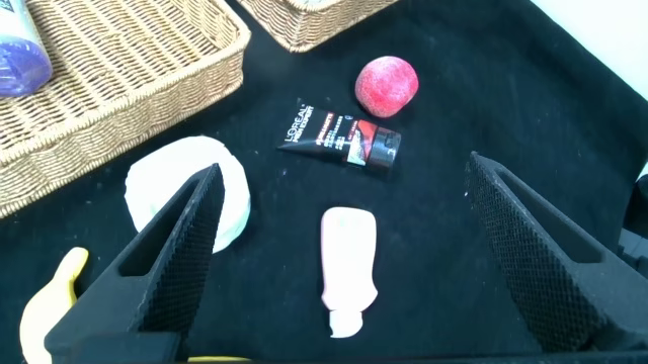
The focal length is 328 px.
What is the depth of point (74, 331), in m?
0.061
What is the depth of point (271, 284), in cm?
29.7
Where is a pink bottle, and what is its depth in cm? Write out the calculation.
Location: (348, 264)
Edge pixels: (347, 208), (350, 335)
Apparent size = √((350 − 347)² + (335 − 208)²) = 127 px
True size ≈ 11.4 cm
Distance from the camera = focal length × true size / apparent size = 328 × 11.4 / 127 = 29.4 cm
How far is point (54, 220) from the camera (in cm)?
27.0
